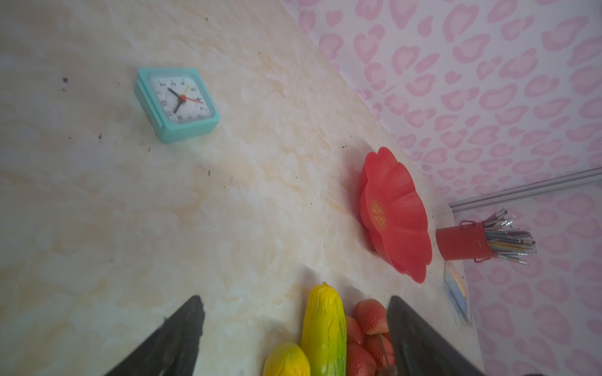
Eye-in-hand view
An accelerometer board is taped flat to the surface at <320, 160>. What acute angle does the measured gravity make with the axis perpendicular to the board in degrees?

0

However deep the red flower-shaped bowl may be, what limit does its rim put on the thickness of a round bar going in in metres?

0.230

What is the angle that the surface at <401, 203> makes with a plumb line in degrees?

45

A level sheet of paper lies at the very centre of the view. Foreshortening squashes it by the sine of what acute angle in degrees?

44

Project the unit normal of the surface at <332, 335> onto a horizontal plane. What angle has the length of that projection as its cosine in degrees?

78

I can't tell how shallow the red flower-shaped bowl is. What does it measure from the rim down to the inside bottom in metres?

0.048

